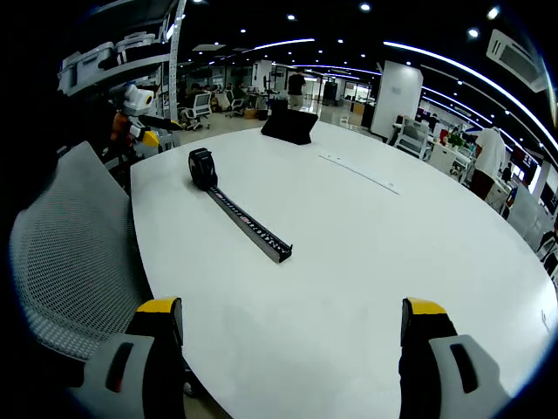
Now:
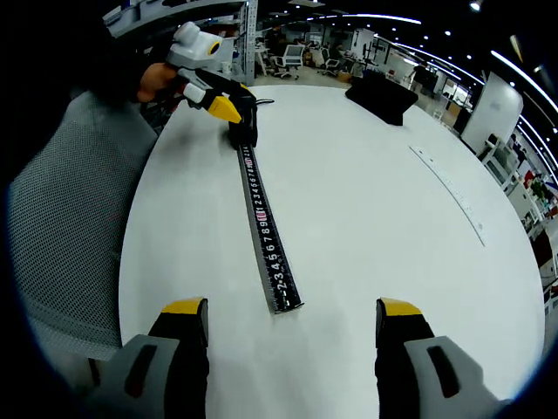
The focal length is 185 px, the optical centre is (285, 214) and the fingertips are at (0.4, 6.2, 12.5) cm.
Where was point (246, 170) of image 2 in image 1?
[221, 201]
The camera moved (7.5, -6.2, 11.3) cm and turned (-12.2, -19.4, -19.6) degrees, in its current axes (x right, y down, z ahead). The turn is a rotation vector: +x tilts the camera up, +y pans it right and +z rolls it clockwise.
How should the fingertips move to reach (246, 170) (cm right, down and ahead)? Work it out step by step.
Match in image 1: (221, 201)
Lens distortion: small
With the camera's turn undone = (221, 201) rotated by (12.2, 19.4, 19.6) degrees = (298, 152)
Disparity in x = 298 - 246 = 52 px
Pixels from centre = 298 - 285 = 13 px
Depth = (focal length · move right - pixels from centre · move ahead) / disparity = (185 · 7.5 - 13 · 11.3) / 52 = (1387.5 - 146.9) / 52 = 1240.6 / 52 = 23.9 cm
Right of the camera ≈ -5.2 cm
Down from the camera ≈ -5.8 cm
Offset = (right, down, depth) - fingertips = (-5.2, -5.8, 23.9) - (0.4, 6.2, 12.5) = (-5.6, -12.0, 11.4) cm
Between the fingers? no
